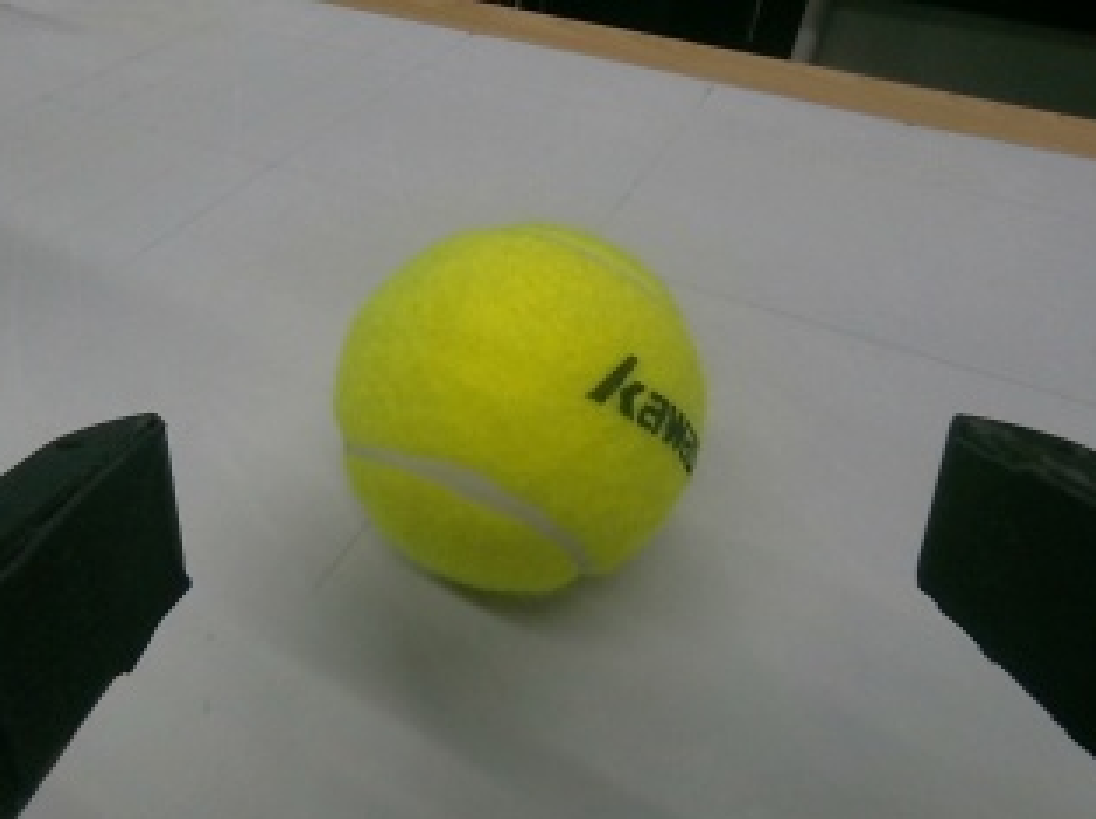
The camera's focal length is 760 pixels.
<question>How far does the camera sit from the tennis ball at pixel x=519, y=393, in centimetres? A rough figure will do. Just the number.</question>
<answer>11</answer>
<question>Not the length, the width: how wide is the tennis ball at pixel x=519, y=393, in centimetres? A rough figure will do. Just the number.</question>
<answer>6</answer>
